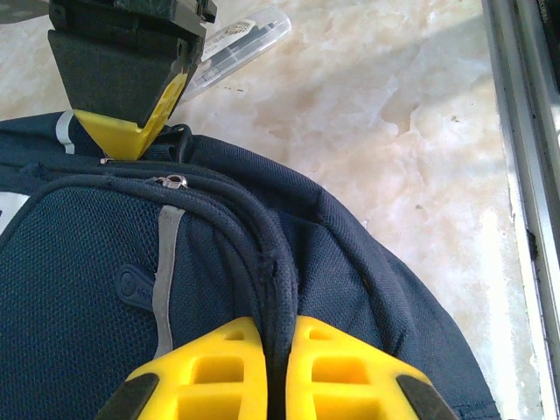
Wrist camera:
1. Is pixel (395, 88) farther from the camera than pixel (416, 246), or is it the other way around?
pixel (395, 88)
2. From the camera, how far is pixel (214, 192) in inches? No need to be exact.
5 inches
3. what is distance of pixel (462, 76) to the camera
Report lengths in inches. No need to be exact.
11 inches
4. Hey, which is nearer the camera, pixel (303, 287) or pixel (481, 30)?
pixel (303, 287)
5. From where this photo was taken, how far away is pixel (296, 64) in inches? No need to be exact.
13 inches
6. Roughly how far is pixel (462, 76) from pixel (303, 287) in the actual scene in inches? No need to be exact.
10 inches
